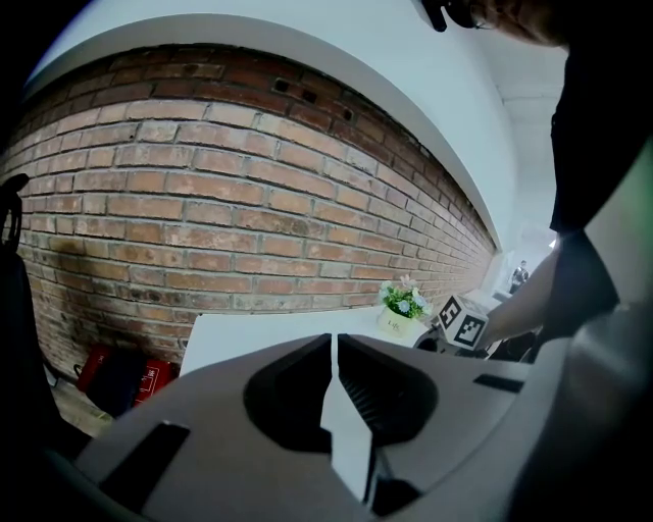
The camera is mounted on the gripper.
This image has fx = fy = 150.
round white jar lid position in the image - No round white jar lid in view
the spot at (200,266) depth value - 12.8 in
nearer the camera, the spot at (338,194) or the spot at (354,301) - The spot at (338,194)
